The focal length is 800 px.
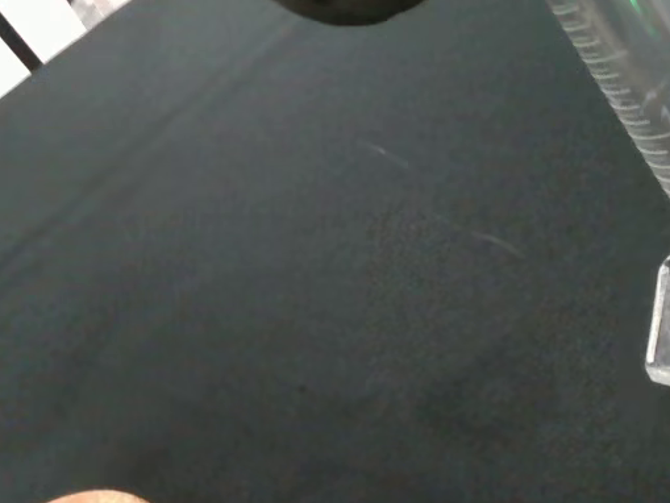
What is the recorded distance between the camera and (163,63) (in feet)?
1.775

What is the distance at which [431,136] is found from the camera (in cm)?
33.8

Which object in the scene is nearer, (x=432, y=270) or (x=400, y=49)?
(x=432, y=270)

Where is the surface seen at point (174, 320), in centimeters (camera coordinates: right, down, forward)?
(-6.2, 2.7, 31.2)

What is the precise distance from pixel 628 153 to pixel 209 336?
16.2 centimetres

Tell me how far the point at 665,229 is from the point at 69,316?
239mm

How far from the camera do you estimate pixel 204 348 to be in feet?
0.955

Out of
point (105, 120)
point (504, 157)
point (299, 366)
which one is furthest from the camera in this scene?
point (105, 120)

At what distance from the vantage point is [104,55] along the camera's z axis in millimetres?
605

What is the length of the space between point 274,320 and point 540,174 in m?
0.109

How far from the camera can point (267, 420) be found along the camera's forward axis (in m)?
0.249

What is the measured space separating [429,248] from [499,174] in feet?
0.140

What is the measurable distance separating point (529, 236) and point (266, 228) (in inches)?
4.61

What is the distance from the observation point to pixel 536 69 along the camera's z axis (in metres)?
0.345

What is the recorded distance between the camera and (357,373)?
0.249 meters

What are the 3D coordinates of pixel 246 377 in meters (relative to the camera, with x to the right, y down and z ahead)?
(-0.029, 0.042, 0.269)

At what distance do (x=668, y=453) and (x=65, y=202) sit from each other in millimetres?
342

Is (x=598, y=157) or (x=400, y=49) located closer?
(x=598, y=157)

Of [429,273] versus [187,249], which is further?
[187,249]

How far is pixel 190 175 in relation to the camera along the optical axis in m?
0.402

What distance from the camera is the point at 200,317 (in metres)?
0.306

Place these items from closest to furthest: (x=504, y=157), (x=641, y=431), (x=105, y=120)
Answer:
(x=641, y=431), (x=504, y=157), (x=105, y=120)

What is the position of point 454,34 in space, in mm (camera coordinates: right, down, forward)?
(59, -107, 401)
